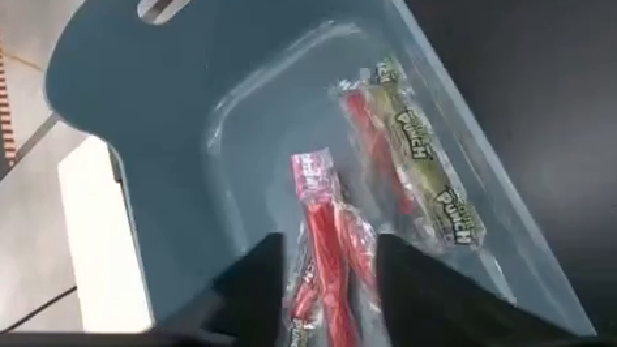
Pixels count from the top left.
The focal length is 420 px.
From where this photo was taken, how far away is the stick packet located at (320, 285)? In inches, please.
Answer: 9.3
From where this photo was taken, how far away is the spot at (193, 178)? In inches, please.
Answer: 11.3
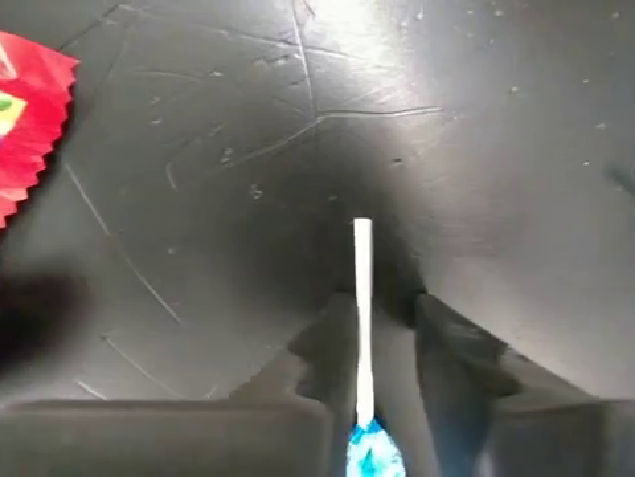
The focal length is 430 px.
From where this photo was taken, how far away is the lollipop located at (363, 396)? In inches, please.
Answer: 4.3
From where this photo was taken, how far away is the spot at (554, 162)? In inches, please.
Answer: 3.7
